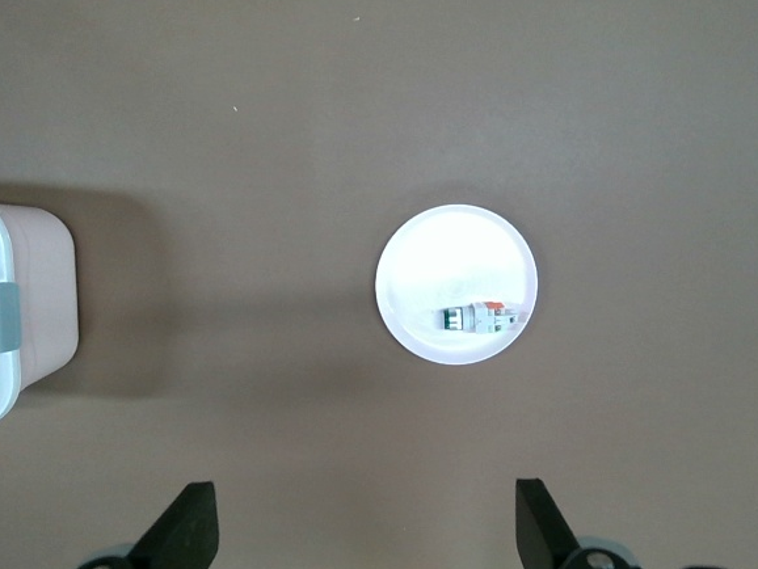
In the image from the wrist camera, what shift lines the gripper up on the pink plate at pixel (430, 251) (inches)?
right by 2.0 and up by 2.8
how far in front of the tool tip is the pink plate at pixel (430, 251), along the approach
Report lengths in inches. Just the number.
17.0
